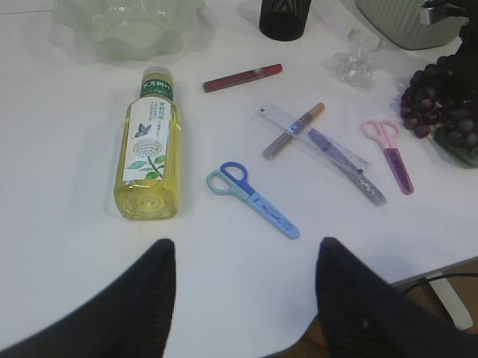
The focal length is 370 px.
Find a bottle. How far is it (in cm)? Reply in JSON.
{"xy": [148, 174], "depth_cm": 35.0}
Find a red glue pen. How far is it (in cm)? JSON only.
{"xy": [258, 74], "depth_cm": 55.3}
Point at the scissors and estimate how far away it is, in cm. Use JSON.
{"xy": [240, 188], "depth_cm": 42.1}
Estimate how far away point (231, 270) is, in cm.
36.5
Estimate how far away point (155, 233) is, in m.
0.383
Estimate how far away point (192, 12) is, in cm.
55.7
